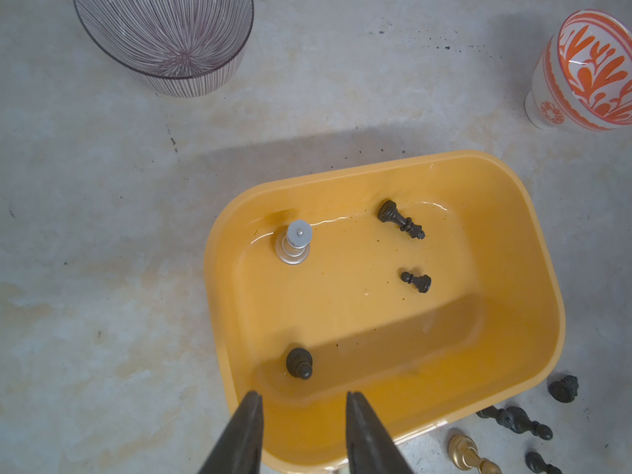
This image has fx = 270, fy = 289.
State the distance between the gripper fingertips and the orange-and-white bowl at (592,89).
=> about 42.8 centimeters
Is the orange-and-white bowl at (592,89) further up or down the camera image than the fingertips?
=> up
